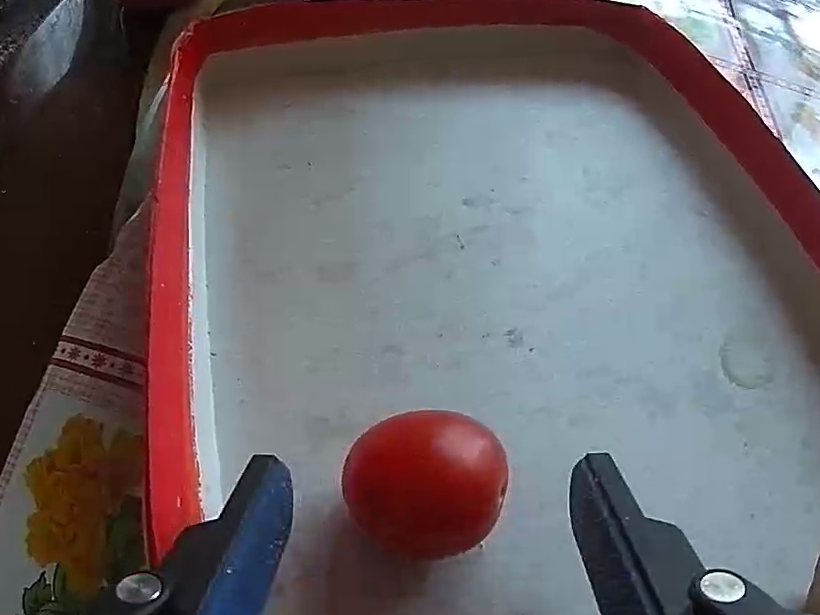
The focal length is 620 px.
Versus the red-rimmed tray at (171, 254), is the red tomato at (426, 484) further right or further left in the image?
Right
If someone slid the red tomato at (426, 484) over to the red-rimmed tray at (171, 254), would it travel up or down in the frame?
Up
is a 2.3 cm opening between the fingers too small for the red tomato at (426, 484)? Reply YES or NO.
YES
